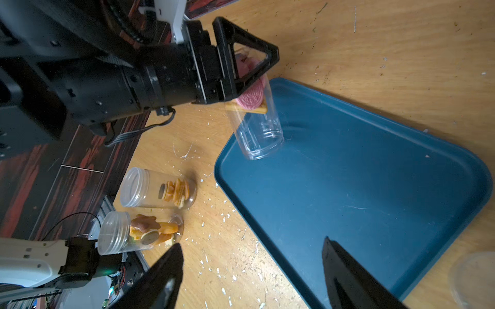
If only the upended jar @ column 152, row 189 can be moved, which way, right or left, should it go in the camera image to line up with the gripper? right
In a 1x2 grid whose cells are indexed by increasing x, which cell contains the upended jar, column 0 or column 1? column 0
